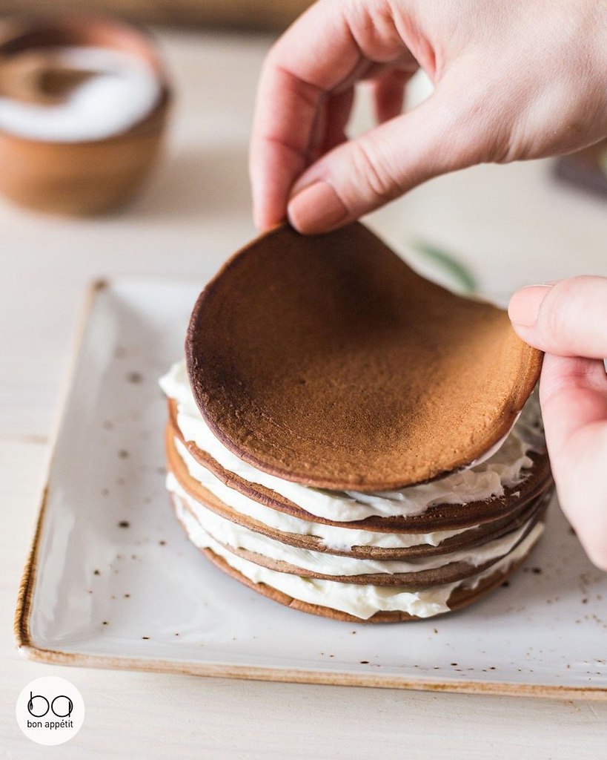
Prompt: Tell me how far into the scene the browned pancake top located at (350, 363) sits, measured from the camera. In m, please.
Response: ~0.434 m.

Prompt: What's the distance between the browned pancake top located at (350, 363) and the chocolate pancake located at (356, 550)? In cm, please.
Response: ~6.2 cm.

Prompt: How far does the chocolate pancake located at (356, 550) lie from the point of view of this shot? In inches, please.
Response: ~16.0 in.

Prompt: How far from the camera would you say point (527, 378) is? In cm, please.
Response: ~40.9 cm.

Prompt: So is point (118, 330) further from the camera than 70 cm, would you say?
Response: No.

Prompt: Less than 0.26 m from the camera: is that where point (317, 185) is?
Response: No.

